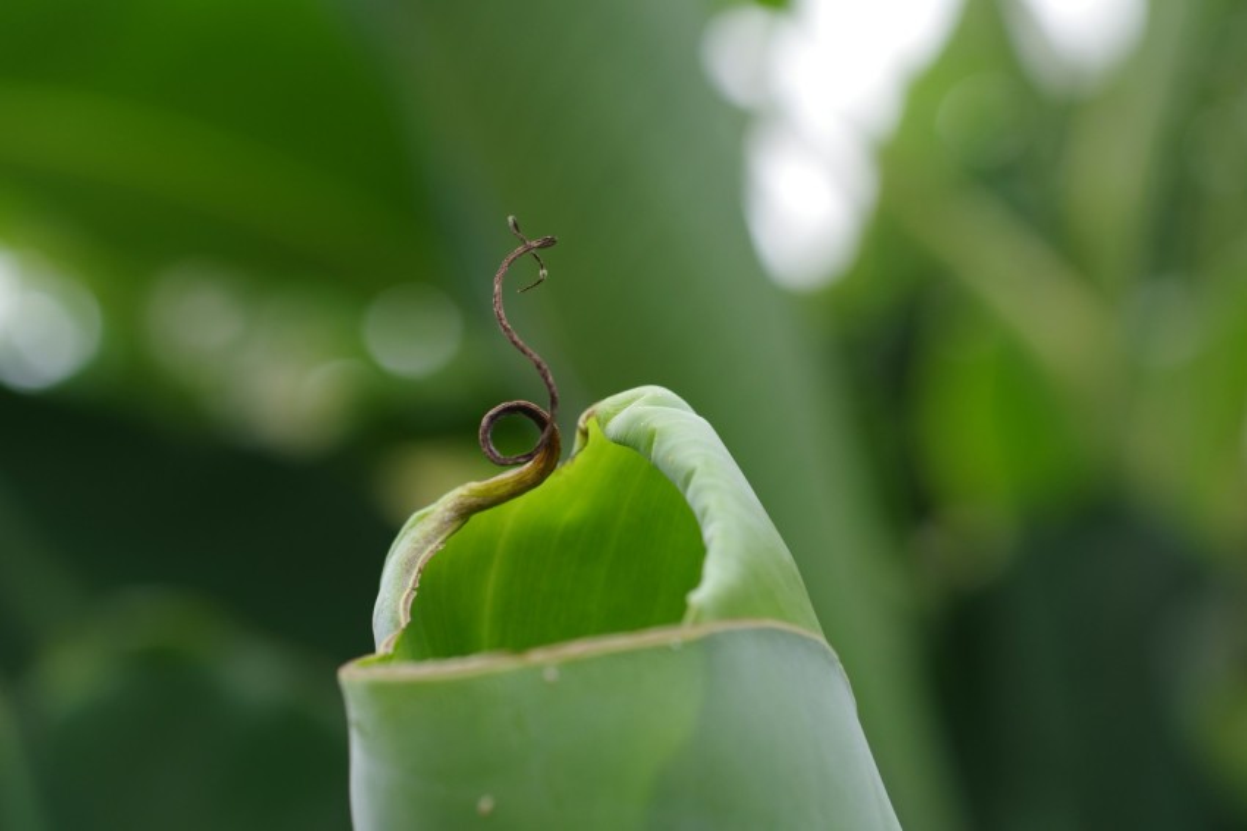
the spiral coil of tendril at 530,354 depth value - 35 cm.
relative depth the spot at pixel 575,533 wrt the spot at pixel 806,714 - 5 cm.
distance from the spot at pixel 575,533 to the spiral coil of tendril at 530,354 - 3 cm.
depth of the spot at pixel 659,564 - 35 cm.
the spot at pixel 571,684 distance from the spot at pixel 659,564 - 6 cm.
